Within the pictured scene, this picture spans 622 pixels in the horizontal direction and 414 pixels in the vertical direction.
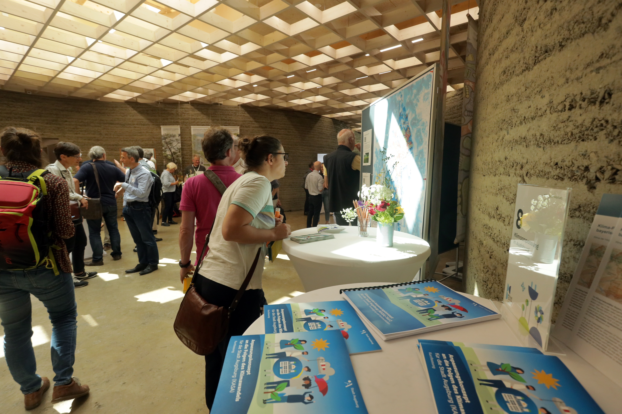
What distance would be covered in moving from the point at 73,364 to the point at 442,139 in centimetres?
306

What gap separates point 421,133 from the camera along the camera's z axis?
7.93ft

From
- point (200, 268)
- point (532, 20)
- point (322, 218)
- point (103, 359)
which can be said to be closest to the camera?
point (532, 20)

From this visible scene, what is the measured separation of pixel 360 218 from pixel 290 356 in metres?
1.55

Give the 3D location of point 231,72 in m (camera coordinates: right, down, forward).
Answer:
(-1.71, -2.88, 6.52)

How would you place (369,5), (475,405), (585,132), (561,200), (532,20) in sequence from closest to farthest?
1. (475,405)
2. (561,200)
3. (585,132)
4. (532,20)
5. (369,5)

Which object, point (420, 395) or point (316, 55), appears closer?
point (420, 395)

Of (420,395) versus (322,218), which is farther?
(322,218)

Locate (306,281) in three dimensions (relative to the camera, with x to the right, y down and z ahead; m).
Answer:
(-0.03, 0.45, 1.83)

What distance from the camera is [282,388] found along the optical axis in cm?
52

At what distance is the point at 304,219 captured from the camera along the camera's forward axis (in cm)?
927

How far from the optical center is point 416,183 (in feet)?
8.20

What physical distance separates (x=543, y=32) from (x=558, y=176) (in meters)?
0.43

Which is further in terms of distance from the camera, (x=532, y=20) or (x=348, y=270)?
(x=348, y=270)

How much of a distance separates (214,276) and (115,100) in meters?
9.50

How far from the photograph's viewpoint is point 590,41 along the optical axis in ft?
2.31

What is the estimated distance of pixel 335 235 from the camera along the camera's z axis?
2.13 m

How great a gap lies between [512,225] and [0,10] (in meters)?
5.91

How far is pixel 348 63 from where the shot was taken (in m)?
5.90

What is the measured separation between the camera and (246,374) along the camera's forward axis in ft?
1.82

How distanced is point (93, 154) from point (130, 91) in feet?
14.9

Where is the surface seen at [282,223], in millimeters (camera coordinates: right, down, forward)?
(-159, 92, 1673)

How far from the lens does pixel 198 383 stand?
6.72ft
